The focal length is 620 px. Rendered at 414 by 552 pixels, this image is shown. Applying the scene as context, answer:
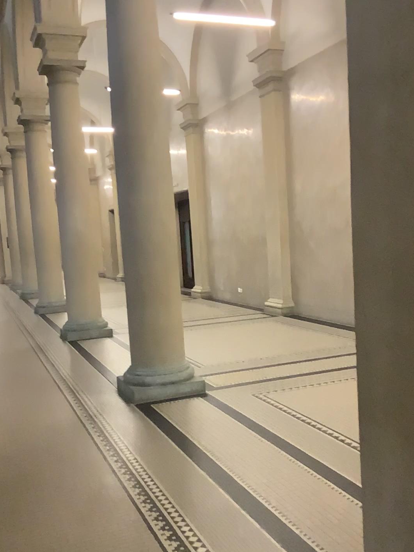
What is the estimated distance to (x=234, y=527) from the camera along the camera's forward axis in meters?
3.19

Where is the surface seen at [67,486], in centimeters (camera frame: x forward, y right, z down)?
(388, -87, 132)

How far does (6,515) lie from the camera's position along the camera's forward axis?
11.6 feet

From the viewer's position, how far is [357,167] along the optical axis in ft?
6.56

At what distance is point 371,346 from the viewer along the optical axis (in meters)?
1.99

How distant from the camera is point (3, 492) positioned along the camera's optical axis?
387cm

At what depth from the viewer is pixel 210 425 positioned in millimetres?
4801

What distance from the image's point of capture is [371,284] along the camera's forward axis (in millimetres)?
1984

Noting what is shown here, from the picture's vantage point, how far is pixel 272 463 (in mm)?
4002

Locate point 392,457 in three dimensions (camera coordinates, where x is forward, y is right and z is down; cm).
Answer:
(194, 59, 58)

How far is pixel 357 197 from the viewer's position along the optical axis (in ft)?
6.58

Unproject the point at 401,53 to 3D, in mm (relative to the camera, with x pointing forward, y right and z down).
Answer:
(1762, 548, -626)
